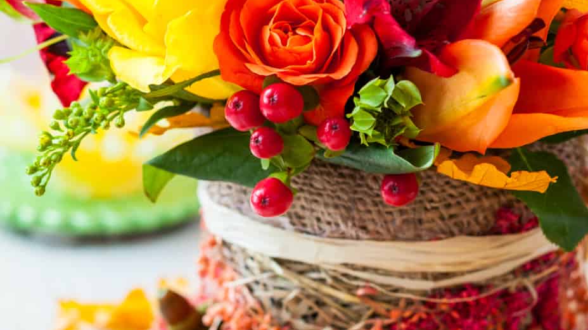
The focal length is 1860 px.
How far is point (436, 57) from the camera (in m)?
0.560
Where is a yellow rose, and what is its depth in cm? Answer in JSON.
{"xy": [159, 0], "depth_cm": 56.6}
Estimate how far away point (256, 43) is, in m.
0.566
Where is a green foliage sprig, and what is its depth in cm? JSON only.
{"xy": [80, 128], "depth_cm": 56.8}
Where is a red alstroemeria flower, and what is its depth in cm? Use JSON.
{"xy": [409, 2], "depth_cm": 56.0}
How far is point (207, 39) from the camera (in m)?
0.571
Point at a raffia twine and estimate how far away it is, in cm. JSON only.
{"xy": [403, 244], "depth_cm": 61.7}
